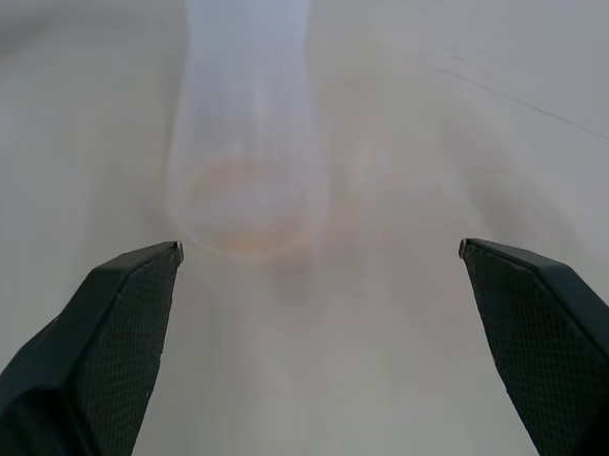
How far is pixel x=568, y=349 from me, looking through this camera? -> 0.063 m
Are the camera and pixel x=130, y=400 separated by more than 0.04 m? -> yes
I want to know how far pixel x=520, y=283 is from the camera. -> 0.075 m
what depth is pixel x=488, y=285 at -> 0.089 m
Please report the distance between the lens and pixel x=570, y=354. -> 0.063 m
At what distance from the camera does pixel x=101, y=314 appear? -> 0.063 m
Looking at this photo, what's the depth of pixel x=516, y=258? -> 0.078 m
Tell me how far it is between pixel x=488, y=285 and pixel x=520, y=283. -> 0.014 m
